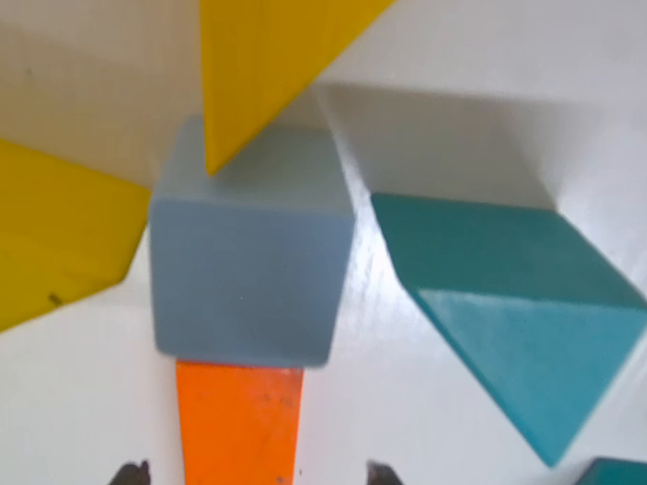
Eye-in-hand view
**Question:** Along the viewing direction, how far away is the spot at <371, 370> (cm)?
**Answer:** 12.9 cm.

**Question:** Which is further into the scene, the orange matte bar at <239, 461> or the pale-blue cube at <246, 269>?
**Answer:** The orange matte bar.

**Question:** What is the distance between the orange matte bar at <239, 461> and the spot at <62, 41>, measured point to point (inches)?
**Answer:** 3.9 in.

